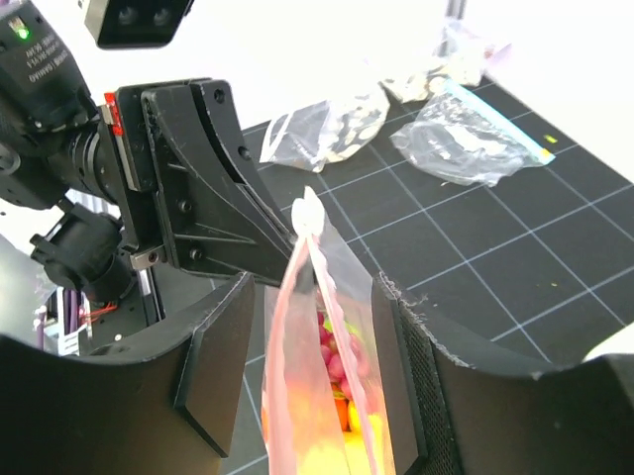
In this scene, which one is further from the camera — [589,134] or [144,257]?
[589,134]

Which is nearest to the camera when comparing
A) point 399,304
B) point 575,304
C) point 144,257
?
point 399,304

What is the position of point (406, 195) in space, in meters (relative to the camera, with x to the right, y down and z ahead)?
(0.136, -0.064, 0.600)

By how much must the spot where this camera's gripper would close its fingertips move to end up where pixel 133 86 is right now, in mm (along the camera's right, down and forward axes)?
(-85, -89, 32)

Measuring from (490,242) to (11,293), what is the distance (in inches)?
27.26

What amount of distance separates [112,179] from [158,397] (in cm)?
17.1

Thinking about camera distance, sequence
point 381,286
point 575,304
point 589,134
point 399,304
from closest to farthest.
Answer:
point 399,304 → point 381,286 → point 575,304 → point 589,134

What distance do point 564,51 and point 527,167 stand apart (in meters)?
0.201

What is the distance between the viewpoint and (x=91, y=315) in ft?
1.683

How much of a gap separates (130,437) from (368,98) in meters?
0.638

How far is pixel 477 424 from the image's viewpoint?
57 millimetres

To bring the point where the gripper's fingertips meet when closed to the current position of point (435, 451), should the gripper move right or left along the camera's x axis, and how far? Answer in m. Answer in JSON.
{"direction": "right", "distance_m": 0.025}

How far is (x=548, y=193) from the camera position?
1.895ft

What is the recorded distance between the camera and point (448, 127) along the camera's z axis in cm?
65.9

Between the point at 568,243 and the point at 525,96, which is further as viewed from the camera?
the point at 525,96

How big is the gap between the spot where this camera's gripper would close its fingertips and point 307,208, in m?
0.035

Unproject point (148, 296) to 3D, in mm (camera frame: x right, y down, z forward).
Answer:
(-234, 82, 531)

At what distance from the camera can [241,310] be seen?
12.5 cm

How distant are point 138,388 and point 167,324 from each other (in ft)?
0.125

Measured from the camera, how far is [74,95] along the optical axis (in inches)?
8.95

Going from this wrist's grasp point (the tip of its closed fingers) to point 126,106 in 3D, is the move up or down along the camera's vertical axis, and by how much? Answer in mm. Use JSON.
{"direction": "up", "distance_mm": 79}

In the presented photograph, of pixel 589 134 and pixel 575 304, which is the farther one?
pixel 589 134

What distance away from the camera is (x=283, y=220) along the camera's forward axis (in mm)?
206

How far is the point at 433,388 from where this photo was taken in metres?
0.072

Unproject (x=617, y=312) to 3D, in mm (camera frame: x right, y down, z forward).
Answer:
(360, 91, 462)

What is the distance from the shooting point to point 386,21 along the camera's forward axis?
72.4 centimetres

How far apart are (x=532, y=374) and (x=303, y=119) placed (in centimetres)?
70.9
